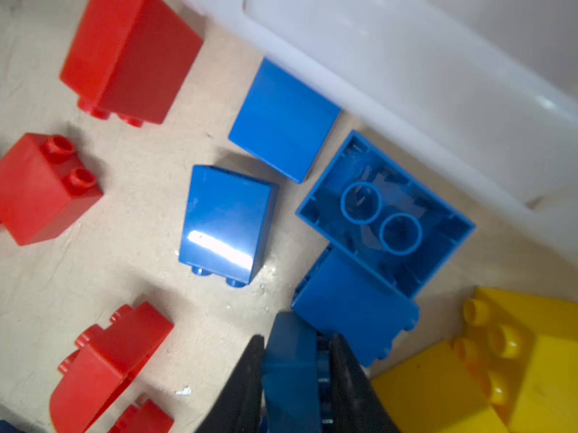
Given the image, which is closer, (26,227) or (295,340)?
(295,340)

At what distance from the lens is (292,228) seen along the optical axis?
0.110 metres

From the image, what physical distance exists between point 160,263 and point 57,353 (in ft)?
0.286

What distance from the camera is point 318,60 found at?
0.211 ft

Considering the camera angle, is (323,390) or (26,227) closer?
(323,390)

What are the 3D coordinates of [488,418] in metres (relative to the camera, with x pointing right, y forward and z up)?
(0.064, 0.076, -0.060)

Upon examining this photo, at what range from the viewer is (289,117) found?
8.9 cm

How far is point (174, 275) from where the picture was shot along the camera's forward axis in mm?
125

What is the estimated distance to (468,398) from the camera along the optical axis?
8.0 cm

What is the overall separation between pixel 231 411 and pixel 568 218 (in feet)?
0.310

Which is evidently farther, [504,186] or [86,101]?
[86,101]

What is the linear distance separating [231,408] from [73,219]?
12.2 centimetres

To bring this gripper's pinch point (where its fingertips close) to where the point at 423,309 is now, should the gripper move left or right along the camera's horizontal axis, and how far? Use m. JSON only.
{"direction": "right", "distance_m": 0.056}

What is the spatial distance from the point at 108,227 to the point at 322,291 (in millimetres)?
111

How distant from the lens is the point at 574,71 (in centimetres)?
7.9

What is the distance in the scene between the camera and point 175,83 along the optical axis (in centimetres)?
10.3

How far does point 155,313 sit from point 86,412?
4.1cm

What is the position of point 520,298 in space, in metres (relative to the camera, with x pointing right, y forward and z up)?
(0.089, 0.090, -0.030)

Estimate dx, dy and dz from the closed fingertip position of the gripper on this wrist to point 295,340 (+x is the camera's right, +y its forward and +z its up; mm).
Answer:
(0, -2, 5)

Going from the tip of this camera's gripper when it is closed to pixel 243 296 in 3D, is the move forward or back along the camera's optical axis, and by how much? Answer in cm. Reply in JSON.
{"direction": "forward", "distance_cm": 2.5}

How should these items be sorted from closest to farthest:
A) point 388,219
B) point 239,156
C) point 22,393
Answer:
point 388,219, point 239,156, point 22,393

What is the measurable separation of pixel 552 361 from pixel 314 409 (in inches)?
2.93

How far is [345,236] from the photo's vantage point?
0.294 feet

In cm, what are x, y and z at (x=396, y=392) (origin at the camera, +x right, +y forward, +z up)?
(4.4, 9.9, -6.8)

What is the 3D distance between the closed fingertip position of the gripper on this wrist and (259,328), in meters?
0.032

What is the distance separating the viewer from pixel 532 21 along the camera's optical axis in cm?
7.9

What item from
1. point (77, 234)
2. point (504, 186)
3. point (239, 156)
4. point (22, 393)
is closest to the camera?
point (504, 186)
